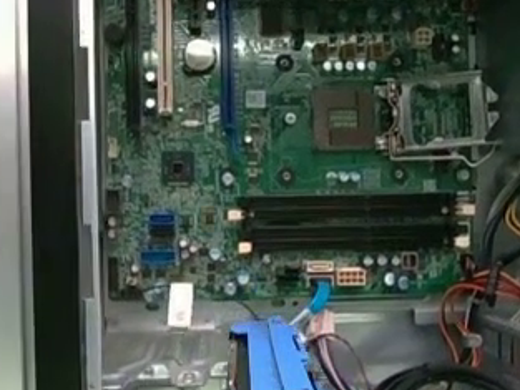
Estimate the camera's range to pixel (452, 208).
around 43.0 cm
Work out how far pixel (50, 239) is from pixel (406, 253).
around 24.5 cm
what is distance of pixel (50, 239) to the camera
around 27.2 cm
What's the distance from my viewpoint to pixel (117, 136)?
around 42.8 cm
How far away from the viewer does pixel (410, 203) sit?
around 43.5 cm
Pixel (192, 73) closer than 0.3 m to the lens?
no
